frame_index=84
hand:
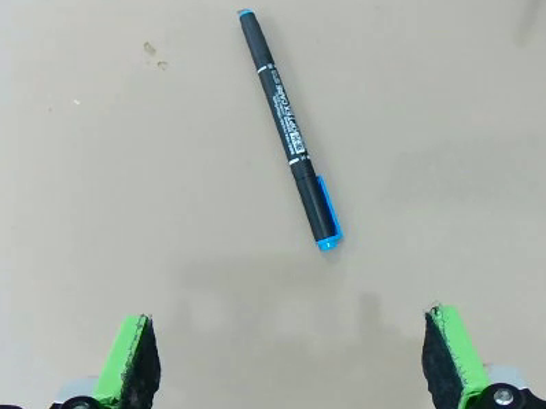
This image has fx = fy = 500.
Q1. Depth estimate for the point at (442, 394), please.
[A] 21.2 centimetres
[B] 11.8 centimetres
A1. B

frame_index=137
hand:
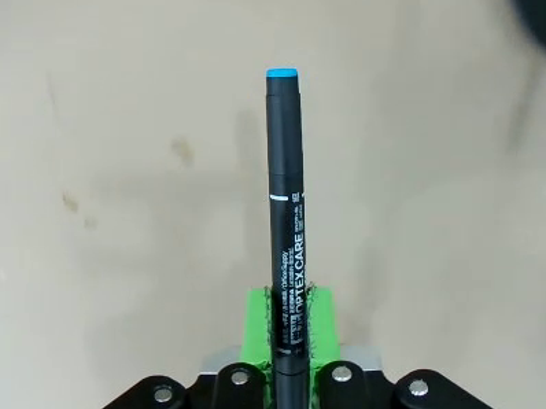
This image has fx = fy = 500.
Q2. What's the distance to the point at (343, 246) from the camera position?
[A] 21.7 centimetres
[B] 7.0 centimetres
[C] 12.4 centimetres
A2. A

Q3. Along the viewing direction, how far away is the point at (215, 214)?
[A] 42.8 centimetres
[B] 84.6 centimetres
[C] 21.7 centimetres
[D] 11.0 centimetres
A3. C

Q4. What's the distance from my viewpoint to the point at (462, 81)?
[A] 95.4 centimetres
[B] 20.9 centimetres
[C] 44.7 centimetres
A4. B

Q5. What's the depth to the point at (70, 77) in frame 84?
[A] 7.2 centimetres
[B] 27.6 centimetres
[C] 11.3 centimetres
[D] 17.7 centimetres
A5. B

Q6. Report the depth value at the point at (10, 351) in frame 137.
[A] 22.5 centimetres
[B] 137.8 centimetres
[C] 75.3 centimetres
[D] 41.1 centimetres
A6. A

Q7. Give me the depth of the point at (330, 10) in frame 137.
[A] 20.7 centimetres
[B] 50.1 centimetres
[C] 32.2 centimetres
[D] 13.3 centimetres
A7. A

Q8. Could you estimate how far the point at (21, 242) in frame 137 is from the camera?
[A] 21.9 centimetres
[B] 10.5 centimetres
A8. A

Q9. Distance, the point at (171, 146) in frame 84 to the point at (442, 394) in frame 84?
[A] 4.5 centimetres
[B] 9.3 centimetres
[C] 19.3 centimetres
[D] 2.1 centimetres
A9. C

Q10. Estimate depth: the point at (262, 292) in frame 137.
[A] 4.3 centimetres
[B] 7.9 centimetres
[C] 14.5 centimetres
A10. C

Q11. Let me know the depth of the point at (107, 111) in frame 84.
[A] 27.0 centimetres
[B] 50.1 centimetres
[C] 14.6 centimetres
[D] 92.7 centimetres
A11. A

